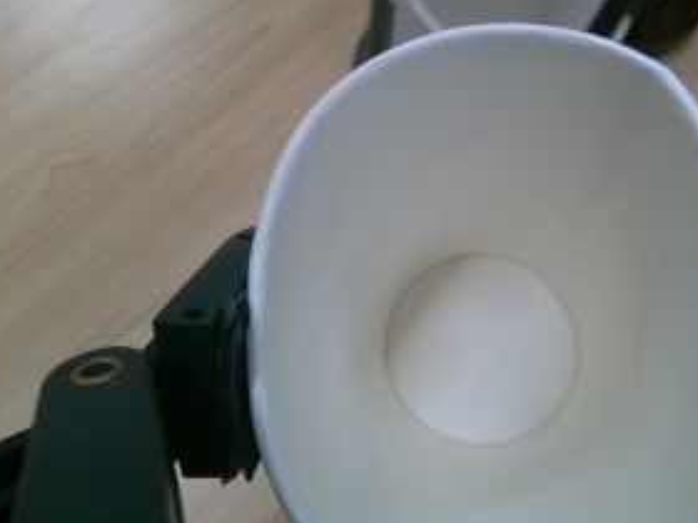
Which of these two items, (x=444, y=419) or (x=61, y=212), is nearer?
(x=444, y=419)

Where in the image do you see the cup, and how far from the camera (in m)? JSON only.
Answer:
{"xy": [502, 325], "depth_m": 0.142}

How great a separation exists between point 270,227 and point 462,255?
0.083 meters

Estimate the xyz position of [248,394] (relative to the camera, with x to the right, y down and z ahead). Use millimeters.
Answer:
(-14, 18, 77)

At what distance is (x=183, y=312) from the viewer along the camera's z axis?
7.3cm

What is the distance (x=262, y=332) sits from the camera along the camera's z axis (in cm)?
7.6

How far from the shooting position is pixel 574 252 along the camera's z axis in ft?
0.385

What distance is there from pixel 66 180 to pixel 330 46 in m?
0.116

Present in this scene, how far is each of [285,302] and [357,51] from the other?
167 millimetres

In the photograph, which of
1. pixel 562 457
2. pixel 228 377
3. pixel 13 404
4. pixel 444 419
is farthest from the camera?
pixel 13 404

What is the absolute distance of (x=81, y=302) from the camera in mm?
192

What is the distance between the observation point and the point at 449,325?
14.7 centimetres

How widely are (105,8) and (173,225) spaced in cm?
10.9

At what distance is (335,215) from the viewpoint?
0.093 meters

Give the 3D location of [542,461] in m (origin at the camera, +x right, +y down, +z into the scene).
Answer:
(0.038, 0.040, 0.104)

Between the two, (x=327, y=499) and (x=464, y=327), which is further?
(x=464, y=327)

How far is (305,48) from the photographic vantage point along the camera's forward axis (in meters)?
0.234

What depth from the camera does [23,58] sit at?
0.230 m
